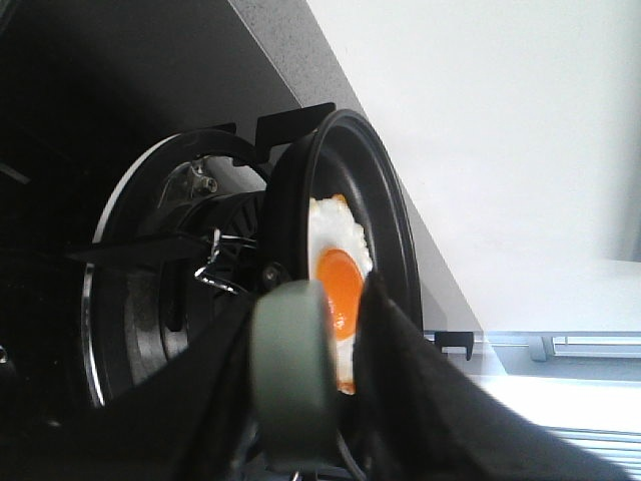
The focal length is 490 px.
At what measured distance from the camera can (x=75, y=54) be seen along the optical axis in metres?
0.208

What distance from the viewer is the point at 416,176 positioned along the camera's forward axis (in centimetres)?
61.7

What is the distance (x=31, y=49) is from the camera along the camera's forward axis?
18.9cm

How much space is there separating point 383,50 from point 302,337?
38.9cm

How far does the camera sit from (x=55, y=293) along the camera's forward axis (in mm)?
185

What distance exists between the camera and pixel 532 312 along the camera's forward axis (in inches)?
40.70

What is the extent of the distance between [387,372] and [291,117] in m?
0.217

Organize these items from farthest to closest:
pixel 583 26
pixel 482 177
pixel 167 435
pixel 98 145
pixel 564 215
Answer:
pixel 564 215
pixel 482 177
pixel 583 26
pixel 98 145
pixel 167 435

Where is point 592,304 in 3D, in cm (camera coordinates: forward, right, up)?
(94.6, 51.8, -16.4)

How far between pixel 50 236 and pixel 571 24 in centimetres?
40.3

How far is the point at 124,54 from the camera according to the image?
233 mm

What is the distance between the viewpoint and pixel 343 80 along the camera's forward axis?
1.595 ft

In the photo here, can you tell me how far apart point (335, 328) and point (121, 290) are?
4.04 inches

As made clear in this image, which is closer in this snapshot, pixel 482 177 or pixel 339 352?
pixel 339 352

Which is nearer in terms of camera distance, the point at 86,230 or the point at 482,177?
the point at 86,230

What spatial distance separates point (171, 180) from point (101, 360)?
86 millimetres

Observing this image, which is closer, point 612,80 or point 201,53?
point 201,53

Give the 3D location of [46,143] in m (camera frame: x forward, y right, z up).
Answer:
(0.190, -0.106, 0.029)

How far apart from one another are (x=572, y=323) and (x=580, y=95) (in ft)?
2.457

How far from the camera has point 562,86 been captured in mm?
457

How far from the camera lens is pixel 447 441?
6.6 cm

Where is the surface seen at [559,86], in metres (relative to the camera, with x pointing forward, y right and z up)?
(0.457, 0.220, 0.121)

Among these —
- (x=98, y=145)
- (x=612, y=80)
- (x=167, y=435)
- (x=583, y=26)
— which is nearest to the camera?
(x=167, y=435)
